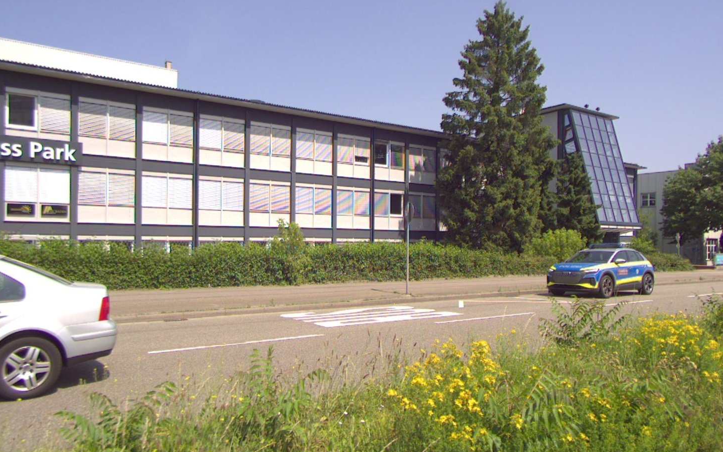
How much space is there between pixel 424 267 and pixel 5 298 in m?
18.1

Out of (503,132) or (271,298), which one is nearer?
(271,298)

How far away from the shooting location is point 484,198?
32811 mm

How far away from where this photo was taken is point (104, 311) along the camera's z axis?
4969 mm

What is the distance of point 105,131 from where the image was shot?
25.7m

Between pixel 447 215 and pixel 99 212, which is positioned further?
pixel 447 215

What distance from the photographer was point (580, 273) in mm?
17020

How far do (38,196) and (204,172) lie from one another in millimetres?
8810

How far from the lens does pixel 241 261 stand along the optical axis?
1667 cm

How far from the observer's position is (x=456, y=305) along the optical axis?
12.7m

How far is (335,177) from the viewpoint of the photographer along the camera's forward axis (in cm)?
3429

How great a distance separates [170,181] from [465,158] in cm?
1860

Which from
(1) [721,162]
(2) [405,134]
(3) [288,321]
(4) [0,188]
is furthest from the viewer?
(1) [721,162]

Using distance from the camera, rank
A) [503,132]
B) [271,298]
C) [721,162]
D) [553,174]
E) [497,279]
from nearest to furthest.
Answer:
[271,298], [497,279], [503,132], [553,174], [721,162]

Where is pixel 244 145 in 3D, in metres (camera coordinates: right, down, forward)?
(-7.36, -4.79, 30.23)

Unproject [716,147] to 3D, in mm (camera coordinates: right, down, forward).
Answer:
(44454, -9423, 66152)

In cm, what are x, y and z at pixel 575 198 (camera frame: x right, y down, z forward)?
(1471, -178, 3542)

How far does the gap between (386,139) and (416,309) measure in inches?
1038

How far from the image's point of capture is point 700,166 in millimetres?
65966

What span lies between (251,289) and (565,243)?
19.3 metres

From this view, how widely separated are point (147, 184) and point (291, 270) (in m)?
14.1

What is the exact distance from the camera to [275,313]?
10839 millimetres
